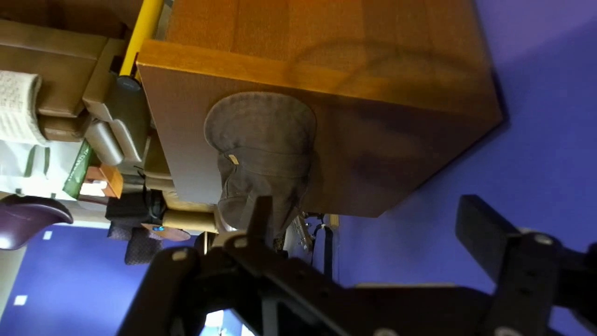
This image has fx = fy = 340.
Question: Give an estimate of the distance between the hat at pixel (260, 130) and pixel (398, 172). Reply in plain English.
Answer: It comes to 25.5 cm.

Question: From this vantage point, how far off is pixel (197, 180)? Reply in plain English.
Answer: Roughly 57.9 cm.

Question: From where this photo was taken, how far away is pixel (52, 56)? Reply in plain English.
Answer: I'd say 180.7 cm.

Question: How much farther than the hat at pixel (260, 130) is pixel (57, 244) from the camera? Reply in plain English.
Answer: By about 447.1 cm.

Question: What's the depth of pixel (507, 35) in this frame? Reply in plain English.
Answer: That's 43.8 cm.

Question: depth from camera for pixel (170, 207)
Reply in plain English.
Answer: Close to 373.6 cm.

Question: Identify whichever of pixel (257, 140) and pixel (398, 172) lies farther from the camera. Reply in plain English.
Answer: It's pixel (398, 172).

